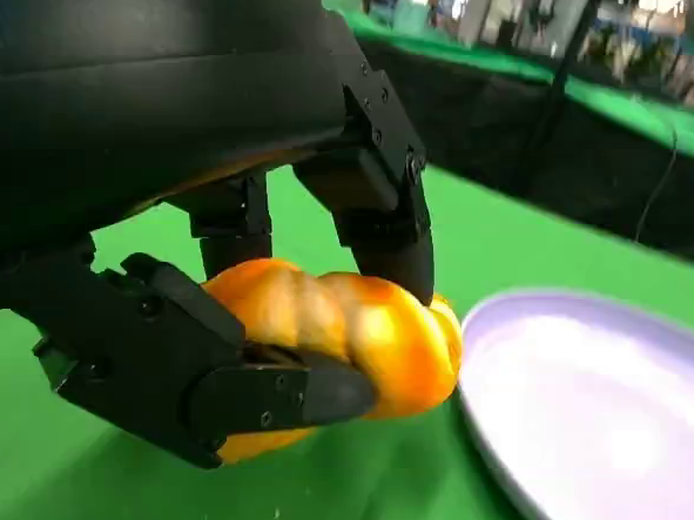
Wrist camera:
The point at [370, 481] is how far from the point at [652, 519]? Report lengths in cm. Approximately 11.7 cm.
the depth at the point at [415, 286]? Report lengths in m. It's 0.146 m away.
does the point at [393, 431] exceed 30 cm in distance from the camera no
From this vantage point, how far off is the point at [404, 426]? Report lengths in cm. The depth is 20.4 cm.
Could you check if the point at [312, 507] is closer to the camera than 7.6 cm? no
